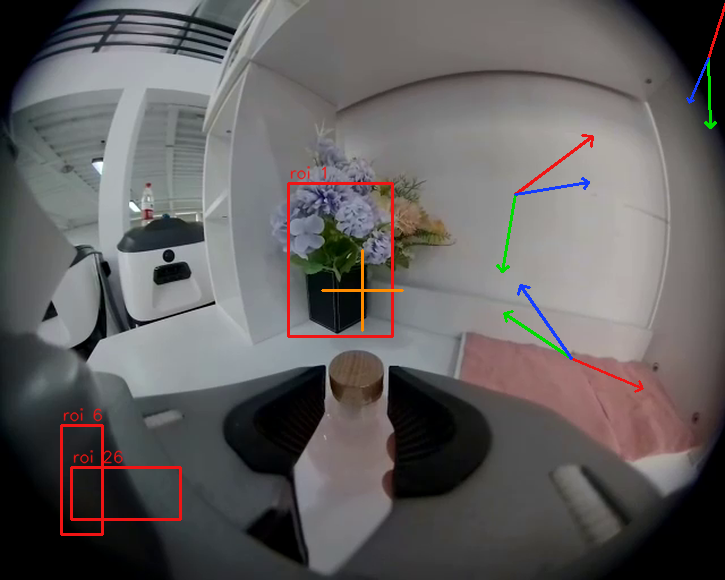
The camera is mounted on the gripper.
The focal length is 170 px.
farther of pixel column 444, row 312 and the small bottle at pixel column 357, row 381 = Pixel column 444, row 312.
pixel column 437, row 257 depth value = 28 centimetres.
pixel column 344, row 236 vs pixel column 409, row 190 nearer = Pixel column 344, row 236.
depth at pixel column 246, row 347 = 25 centimetres.
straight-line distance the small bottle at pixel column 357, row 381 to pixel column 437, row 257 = 26 centimetres.
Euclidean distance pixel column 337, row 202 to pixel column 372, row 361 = 15 centimetres.
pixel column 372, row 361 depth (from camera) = 9 centimetres.
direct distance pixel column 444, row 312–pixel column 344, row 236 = 22 centimetres.
